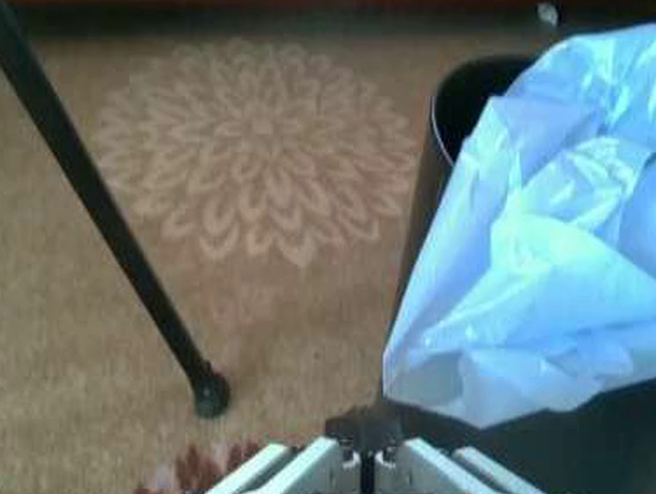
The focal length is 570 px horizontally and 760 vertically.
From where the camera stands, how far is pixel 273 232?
68.1 centimetres

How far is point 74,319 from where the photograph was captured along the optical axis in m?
0.56

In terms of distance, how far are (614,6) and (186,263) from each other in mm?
922

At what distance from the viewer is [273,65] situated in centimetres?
93.9

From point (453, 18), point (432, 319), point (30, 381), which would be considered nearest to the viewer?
point (432, 319)

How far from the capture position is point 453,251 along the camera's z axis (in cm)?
26.6

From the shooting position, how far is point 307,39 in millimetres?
1015

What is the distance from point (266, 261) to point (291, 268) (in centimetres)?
2.8

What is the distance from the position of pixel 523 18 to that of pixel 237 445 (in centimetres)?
99.4

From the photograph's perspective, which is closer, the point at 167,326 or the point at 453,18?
the point at 167,326

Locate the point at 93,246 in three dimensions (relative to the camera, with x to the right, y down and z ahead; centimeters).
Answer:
(-25.8, -0.1, 62.9)

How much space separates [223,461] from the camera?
0.50 metres

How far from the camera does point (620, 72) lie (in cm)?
31.5

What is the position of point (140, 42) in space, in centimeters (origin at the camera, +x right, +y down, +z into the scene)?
(-30.2, -24.7, 92.0)

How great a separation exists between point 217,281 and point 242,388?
0.369 feet

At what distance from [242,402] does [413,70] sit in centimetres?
61.7

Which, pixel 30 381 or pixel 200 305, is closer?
pixel 30 381

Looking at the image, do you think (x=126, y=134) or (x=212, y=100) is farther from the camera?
(x=212, y=100)

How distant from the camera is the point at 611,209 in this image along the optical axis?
0.810 ft

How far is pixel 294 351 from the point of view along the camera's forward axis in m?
0.58

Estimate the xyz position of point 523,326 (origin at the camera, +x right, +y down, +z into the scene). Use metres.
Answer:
(0.084, 0.026, 0.244)

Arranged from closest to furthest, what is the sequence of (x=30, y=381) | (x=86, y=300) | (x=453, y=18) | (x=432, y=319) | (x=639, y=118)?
(x=432, y=319)
(x=639, y=118)
(x=30, y=381)
(x=86, y=300)
(x=453, y=18)

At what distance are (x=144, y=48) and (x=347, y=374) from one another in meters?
0.57
